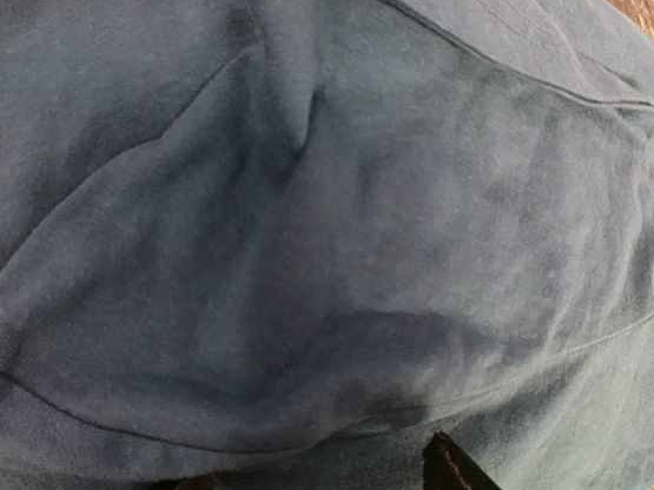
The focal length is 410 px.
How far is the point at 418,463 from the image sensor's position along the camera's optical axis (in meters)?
0.102

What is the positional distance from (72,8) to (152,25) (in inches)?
0.92

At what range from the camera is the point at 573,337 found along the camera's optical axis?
12.4cm

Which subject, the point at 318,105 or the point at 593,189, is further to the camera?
the point at 593,189

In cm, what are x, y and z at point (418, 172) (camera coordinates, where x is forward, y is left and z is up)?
(10.4, -2.4, 1.9)

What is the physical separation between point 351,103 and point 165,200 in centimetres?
5.2

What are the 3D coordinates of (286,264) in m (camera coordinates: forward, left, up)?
(0.093, 0.009, -0.004)

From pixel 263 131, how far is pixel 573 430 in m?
0.159

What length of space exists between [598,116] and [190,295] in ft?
0.513

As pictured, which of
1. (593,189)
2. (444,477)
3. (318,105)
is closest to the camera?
(444,477)

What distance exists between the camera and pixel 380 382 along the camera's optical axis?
0.093 m

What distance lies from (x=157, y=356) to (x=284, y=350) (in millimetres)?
30

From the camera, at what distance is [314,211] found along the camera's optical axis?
94mm

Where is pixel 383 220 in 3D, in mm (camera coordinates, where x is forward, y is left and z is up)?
(100, -14, 6)

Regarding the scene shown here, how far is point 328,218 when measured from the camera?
95 millimetres

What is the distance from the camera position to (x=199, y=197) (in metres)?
0.088

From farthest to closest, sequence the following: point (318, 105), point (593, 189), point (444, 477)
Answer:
point (593, 189), point (318, 105), point (444, 477)

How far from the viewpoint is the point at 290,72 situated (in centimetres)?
9.1

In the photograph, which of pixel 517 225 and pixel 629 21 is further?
pixel 629 21

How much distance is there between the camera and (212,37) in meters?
0.087

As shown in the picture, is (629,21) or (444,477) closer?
(444,477)

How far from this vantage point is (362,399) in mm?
93

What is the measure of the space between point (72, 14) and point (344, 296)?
100mm
